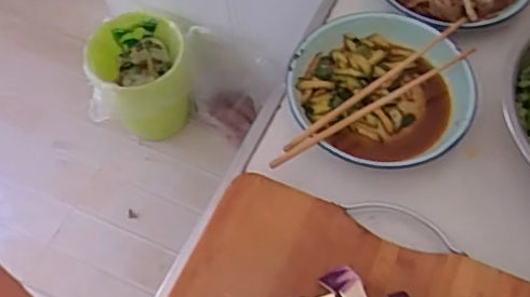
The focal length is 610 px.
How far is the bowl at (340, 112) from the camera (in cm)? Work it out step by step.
Endpoints: (270, 165), (460, 22)
Actual size ≈ 25.1 cm
Size in the image = sqrt((460 - 270)^2 + (165 - 22)^2) = 238 px
Distance = focal length * actual size / size in the image = 610 * 25.1 / 238 = 64.3 cm
